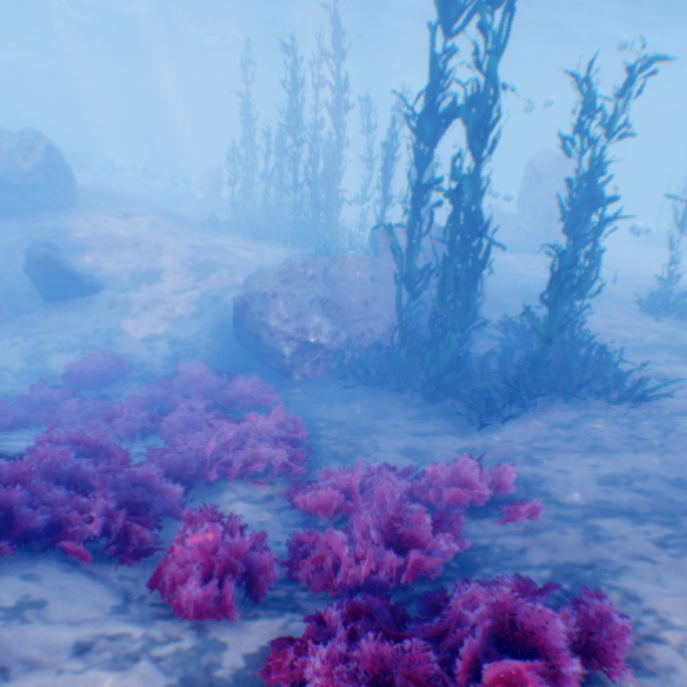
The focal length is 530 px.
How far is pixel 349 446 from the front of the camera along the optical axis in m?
9.03

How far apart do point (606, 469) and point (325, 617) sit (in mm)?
5399

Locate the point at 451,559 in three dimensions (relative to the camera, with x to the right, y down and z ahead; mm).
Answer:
(1077, 2193, 5091)

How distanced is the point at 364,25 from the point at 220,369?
37147 mm

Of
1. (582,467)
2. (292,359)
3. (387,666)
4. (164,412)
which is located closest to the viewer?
(387,666)

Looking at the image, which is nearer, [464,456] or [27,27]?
[464,456]

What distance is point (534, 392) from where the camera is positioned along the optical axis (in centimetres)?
952

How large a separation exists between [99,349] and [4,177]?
35.1ft

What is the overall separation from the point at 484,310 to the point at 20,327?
12.8 metres

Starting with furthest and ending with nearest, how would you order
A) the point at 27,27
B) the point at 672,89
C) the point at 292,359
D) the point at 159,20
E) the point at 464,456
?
the point at 672,89 > the point at 27,27 > the point at 159,20 > the point at 292,359 > the point at 464,456

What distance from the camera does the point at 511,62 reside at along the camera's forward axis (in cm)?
4957

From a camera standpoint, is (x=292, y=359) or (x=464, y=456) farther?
(x=292, y=359)

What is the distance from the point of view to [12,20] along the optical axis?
48297 mm

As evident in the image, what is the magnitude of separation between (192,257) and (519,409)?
12570mm

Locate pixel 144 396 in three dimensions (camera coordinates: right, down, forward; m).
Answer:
(-4.32, 1.24, 11.49)

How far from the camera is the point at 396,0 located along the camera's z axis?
35501 millimetres

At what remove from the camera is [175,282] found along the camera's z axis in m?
16.8

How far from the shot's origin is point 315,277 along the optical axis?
1369 centimetres

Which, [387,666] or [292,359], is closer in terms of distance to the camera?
[387,666]

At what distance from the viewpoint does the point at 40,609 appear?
11.6 feet

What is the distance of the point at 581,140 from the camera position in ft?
32.7

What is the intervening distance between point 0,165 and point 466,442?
20411 mm

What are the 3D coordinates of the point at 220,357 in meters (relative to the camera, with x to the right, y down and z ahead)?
(-3.14, 0.49, 13.69)
